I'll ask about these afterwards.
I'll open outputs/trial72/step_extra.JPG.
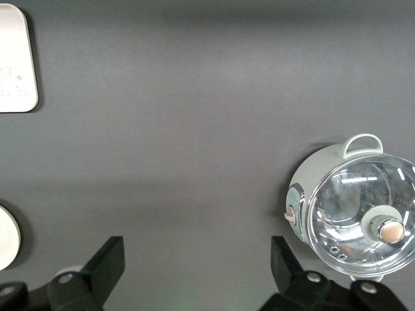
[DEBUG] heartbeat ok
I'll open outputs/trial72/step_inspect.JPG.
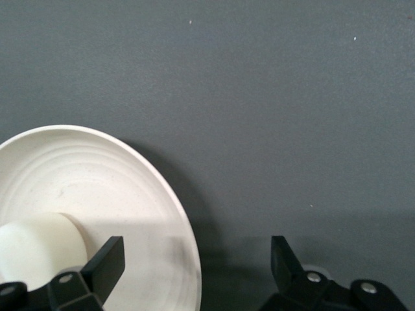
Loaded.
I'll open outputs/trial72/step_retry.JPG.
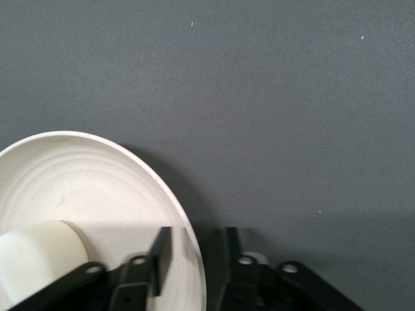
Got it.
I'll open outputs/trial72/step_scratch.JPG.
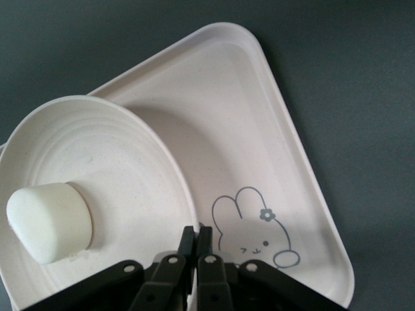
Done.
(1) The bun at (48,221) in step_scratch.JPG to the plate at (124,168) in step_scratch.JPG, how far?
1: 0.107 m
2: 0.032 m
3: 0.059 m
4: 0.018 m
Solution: 3
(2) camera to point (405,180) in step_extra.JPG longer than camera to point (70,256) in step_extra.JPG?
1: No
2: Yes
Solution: 1
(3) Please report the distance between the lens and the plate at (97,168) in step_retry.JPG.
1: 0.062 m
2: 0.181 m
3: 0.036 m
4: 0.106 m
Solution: 2
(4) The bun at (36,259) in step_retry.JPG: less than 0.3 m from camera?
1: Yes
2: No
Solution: 1
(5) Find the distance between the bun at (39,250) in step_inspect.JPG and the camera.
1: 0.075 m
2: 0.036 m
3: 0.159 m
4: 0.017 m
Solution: 3
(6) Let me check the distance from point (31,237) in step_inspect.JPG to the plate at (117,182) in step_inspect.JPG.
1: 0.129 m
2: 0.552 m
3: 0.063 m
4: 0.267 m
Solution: 3
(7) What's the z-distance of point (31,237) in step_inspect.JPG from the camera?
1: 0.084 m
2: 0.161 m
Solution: 2
